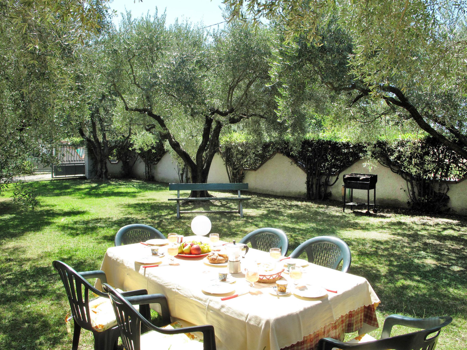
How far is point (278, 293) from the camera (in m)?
2.32
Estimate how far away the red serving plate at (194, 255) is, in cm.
313.3
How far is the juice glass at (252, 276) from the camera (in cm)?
244.3
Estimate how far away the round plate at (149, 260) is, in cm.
301.4
